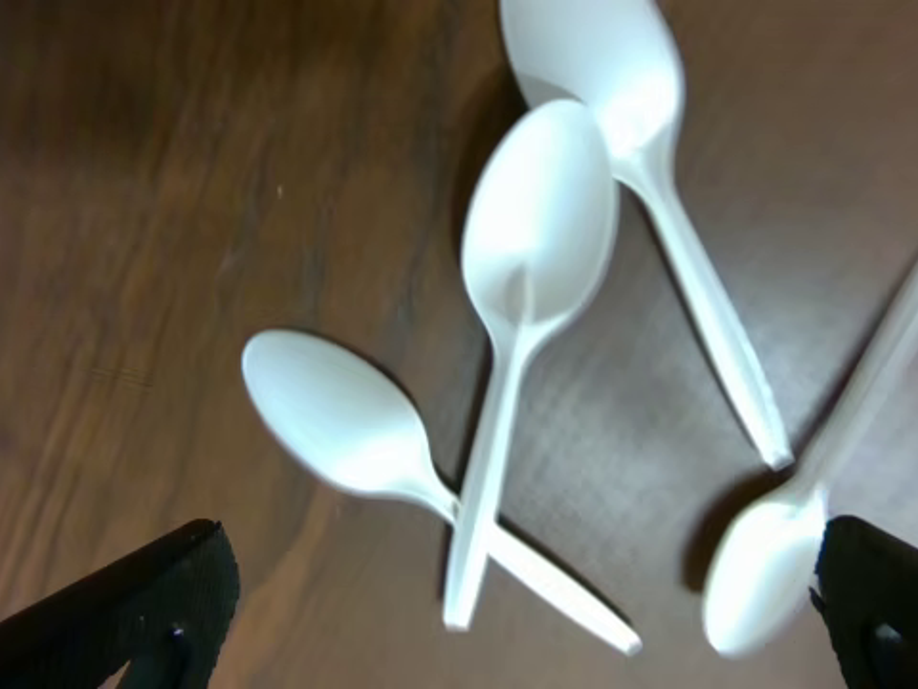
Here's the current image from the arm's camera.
three-part end effector move to the white spoon seen at (544, 207): Right 0.3 inches; up 1.4 inches; forward 3.4 inches
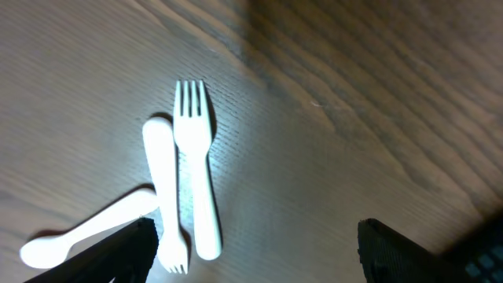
three-part end effector move to the pale utensil seen at (191, 113): Left 1.7 inches; up 0.4 inches; forward 4.0 inches
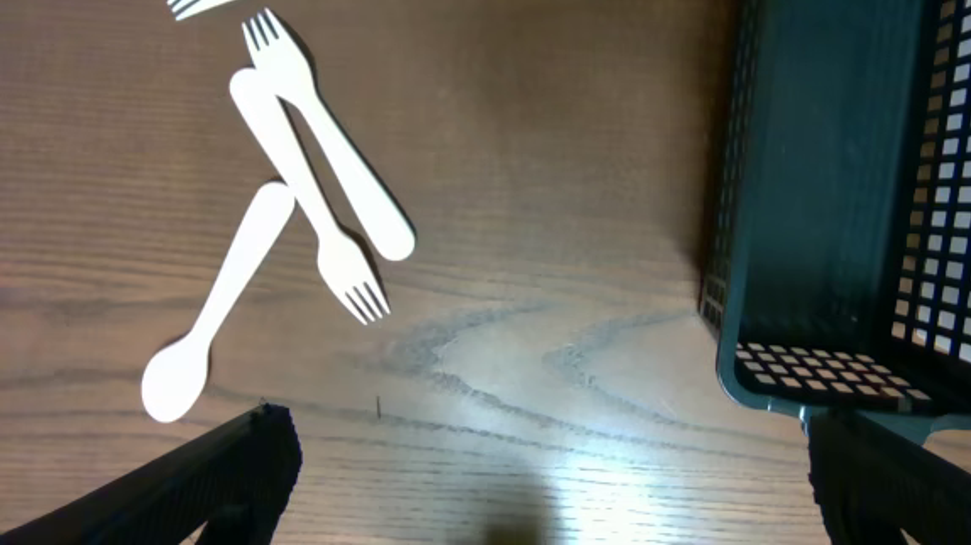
three-part end effector move to the black basket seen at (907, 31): Right 8.0 inches; up 1.7 inches; forward 10.1 inches
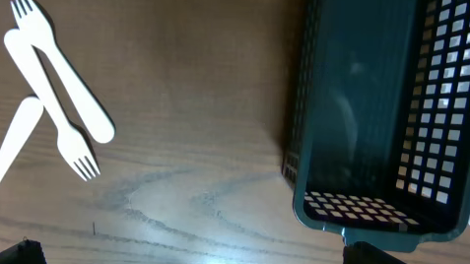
three-part end effector move to the black basket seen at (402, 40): Right 7.9 inches; up 1.1 inches; forward 9.6 inches
